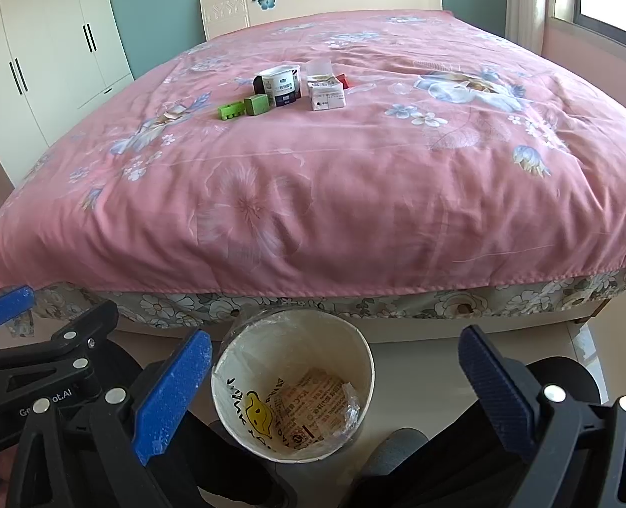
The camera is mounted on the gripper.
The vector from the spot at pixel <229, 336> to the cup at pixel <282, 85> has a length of 41.3 centimeters.
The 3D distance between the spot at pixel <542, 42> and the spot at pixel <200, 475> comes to 253.1 centimeters.
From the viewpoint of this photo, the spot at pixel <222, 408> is 42.0 centimeters away.
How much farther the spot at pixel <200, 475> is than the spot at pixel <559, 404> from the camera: 32.1 centimeters.
